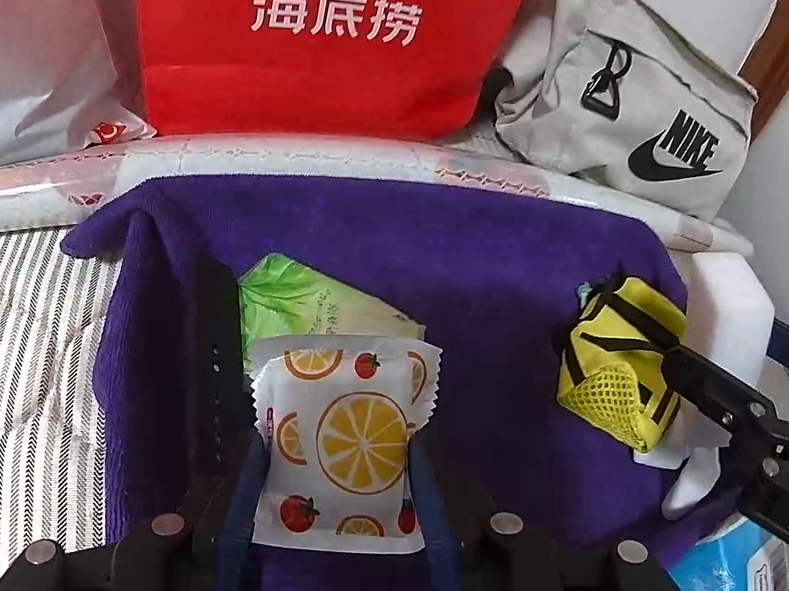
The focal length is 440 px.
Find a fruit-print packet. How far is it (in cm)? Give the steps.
Position in the image: (341, 402)
Endpoints: (337, 551), (346, 335)
Size in pixels = √((346 - 337)² + (551 - 335)²) = 216 px
Actual size ≈ 6.2 cm
Depth = focal length × actual size / size in pixels = 440 × 6.2 / 216 = 12.6 cm
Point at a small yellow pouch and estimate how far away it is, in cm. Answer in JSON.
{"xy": [610, 383], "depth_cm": 17.4}
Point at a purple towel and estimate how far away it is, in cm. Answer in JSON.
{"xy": [491, 271], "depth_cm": 23.3}
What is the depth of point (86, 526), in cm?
13.7
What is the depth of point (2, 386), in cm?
15.5
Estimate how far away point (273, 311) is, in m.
0.164
